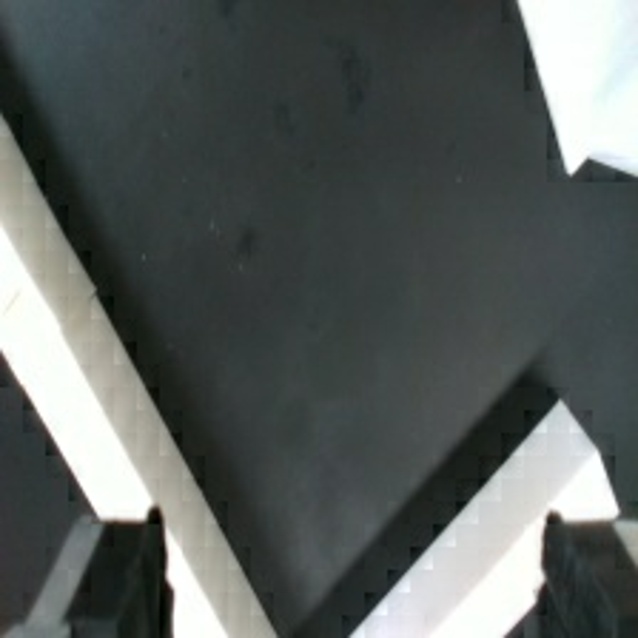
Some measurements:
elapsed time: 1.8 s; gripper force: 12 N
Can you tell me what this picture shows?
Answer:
A close-up wrist-camera view of a dark, slightly marked surface with long white pieces along the left and bottom right, another white shape at the top right, and dark gripper fingers at the lower corners.
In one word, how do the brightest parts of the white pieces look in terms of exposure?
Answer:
Overexposed
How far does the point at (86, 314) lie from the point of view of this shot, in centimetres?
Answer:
Relative to the camera, the point at (86, 314) sits at a depth of 18.5 cm.
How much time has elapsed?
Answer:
1.8 seconds
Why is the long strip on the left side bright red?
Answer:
It isn't red; the strip on the left is white.
